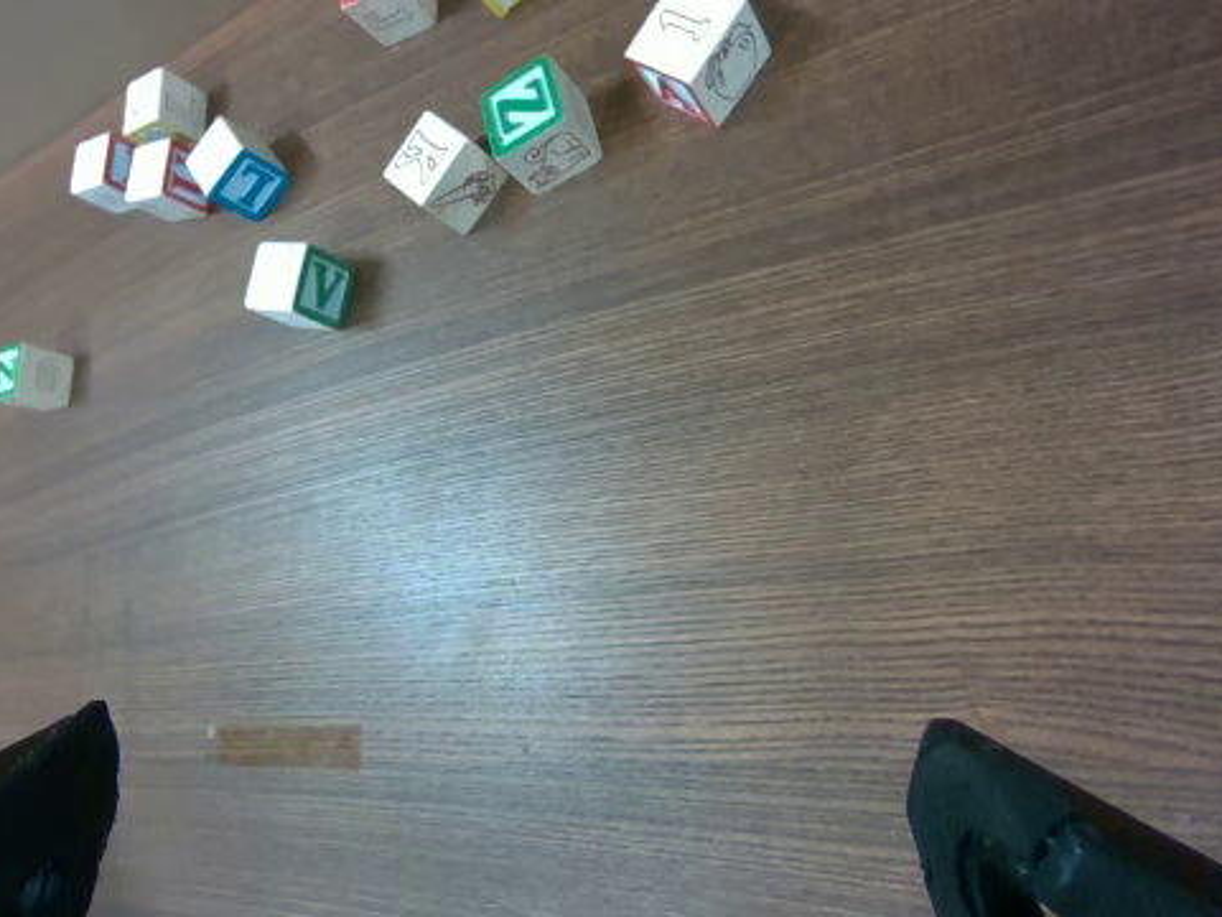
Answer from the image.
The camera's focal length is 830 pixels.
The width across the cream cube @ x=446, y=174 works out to 3.8 centimetres.
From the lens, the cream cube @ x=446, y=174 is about 30.4 centimetres away.
